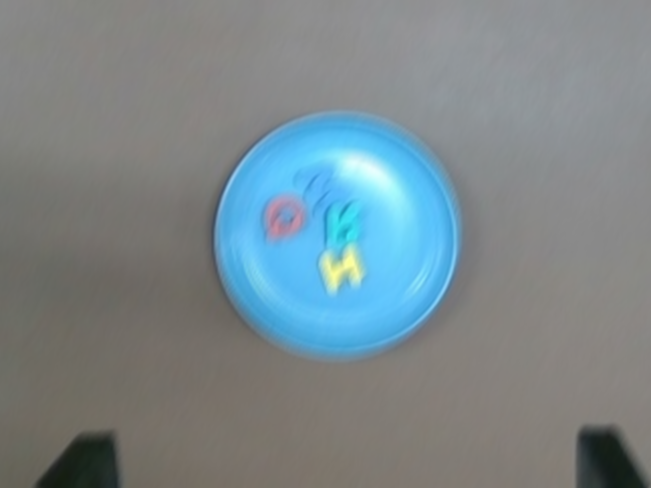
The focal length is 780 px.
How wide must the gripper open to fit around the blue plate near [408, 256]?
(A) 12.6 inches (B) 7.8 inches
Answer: B
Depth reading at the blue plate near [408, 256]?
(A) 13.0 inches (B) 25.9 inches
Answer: B
